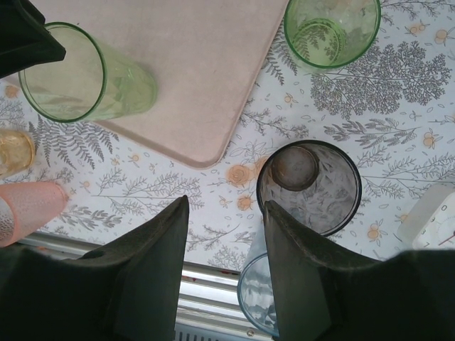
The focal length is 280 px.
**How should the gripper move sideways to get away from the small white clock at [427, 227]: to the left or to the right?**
Left.

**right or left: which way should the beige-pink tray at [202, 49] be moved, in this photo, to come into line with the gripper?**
Right.

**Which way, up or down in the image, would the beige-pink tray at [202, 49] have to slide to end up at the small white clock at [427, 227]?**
Down.

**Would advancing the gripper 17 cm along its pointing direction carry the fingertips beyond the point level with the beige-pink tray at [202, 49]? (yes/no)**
No.

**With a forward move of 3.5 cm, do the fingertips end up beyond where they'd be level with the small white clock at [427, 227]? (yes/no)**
No.

